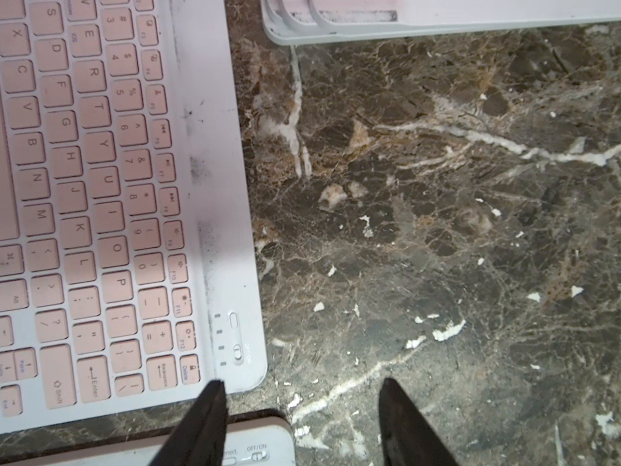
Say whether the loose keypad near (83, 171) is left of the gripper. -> yes
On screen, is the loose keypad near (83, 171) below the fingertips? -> no
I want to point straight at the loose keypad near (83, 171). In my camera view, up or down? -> up
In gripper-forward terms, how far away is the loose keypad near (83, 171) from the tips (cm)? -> 10.1 centimeters
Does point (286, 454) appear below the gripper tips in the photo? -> yes
